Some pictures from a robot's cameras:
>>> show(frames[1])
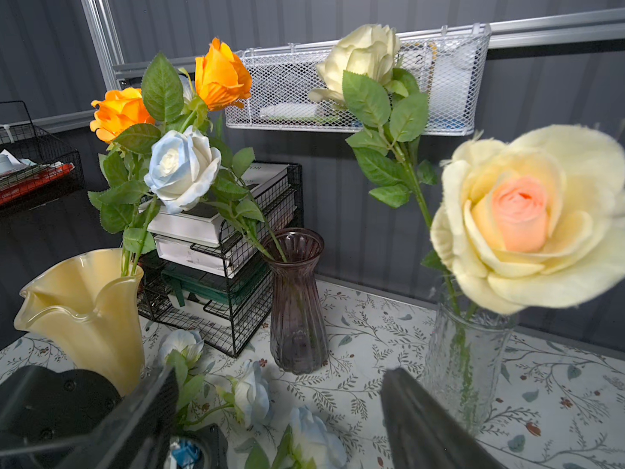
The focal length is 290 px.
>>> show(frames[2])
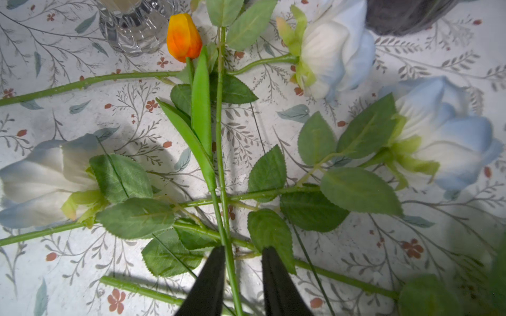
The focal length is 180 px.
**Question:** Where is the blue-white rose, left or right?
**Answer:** Right.

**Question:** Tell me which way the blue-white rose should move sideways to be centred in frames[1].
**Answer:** Right.

